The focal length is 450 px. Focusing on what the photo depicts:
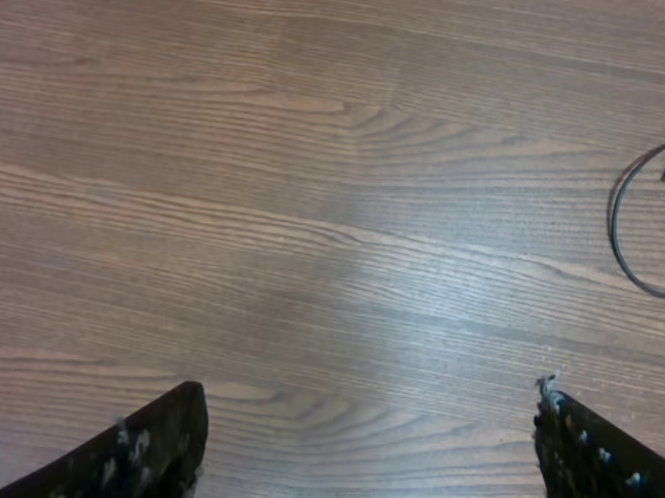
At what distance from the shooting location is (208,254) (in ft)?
1.45

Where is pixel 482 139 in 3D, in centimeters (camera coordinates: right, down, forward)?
(15.0, -11.0, 43.8)

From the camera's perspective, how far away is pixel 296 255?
1.432 ft

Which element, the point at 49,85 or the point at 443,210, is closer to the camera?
the point at 443,210

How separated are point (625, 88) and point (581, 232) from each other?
6.39 inches

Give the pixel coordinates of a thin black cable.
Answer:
[612, 224]

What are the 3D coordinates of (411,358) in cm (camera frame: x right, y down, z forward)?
(7.4, 10.2, 41.5)

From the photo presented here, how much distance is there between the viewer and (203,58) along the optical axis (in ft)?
1.55

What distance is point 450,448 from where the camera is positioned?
1.318 ft

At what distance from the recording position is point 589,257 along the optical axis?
0.41 m

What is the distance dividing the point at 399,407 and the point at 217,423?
0.547 feet

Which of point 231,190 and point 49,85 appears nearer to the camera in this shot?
point 231,190

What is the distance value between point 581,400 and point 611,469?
399 mm

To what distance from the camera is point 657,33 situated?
0.44 meters

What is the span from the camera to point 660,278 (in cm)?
40.6

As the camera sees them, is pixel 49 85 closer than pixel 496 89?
No

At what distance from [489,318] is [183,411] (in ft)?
1.22

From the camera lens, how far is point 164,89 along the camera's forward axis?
471 mm
